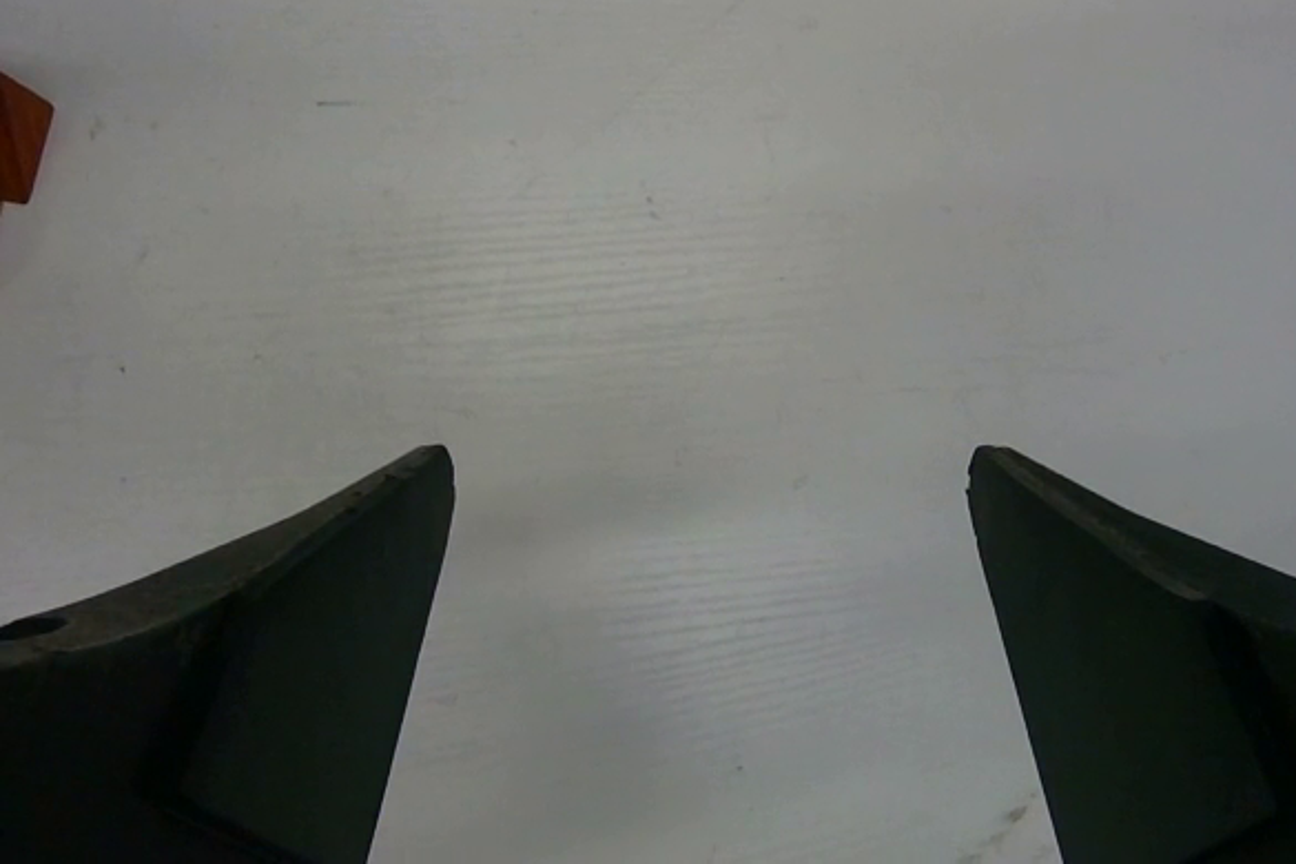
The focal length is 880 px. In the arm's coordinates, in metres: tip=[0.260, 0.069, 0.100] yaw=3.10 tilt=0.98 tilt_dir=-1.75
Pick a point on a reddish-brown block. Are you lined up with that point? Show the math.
Reddish-brown block: pixel (27, 116)
Where the gripper would land if lowered vertically: (645, 439)
Gap right in the picture ~ -0.162 m
Gap up in the picture ~ 0.082 m
Picture right, in the arm's axes = (cos(yaw), sin(yaw)) = (cos(3.10), sin(3.10)) = (-0.999, 0.042)
Picture up, in the arm's axes = (-sin(yaw), cos(yaw)) = (-0.042, -0.999)
Move = gap right * picture right + gap up * picture up = -0.162 * (-0.999, 0.042) + 0.082 * (-0.042, -0.999) = (0.158, -0.089) m
New position = tip + move = (0.260, 0.069) + (0.158, -0.089) = (0.418, -0.020) m
Length of the move = sqrt(0.158**2 + (-0.089)**2) = 0.181 m
Lined up (within 0.02 m)? 0.181 >= 0.02, so no
